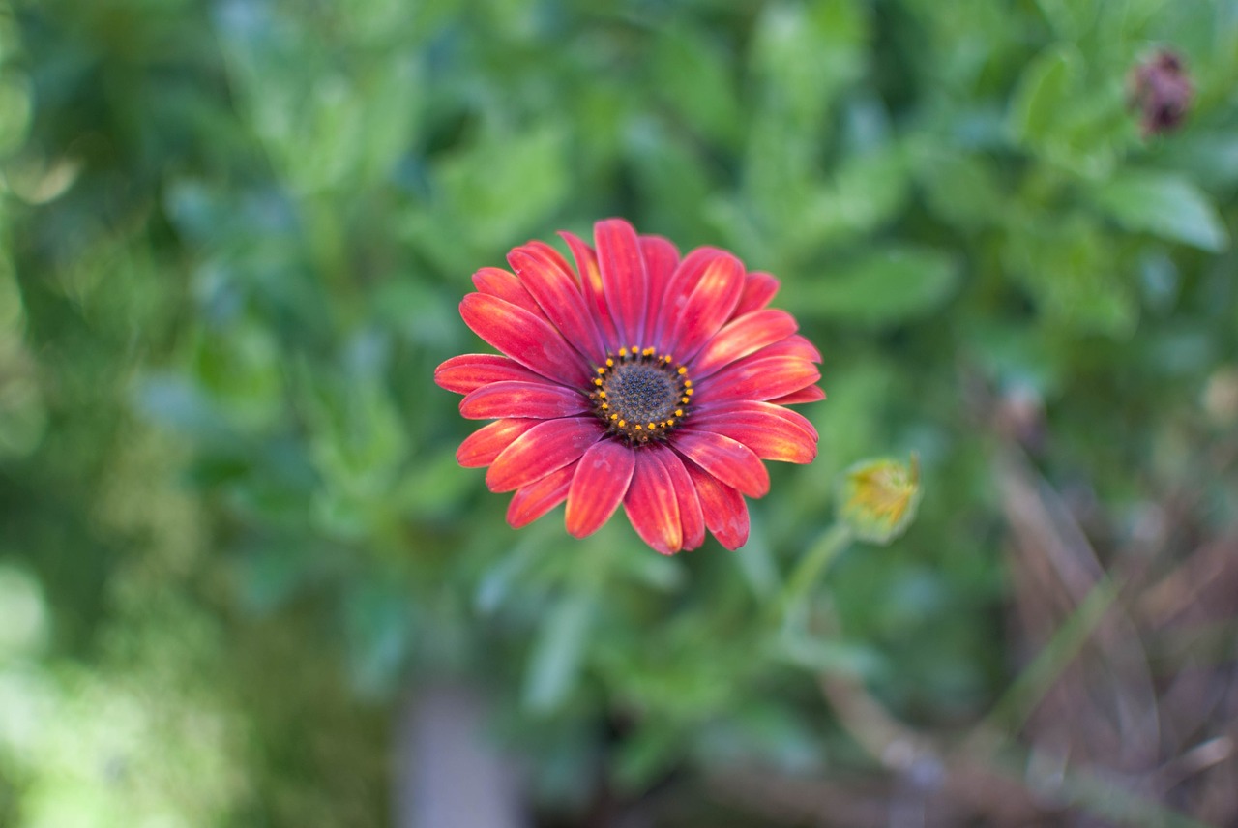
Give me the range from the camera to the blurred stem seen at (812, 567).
I'd estimate 265 mm.
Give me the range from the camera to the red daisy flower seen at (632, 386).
I'd estimate 230 mm.
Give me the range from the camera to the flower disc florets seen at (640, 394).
I'd estimate 229 mm.
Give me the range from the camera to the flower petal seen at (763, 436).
I'd estimate 207 mm.
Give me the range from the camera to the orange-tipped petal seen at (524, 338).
I'd estimate 210 mm.
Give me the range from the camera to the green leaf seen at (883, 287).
I'd estimate 320 mm.
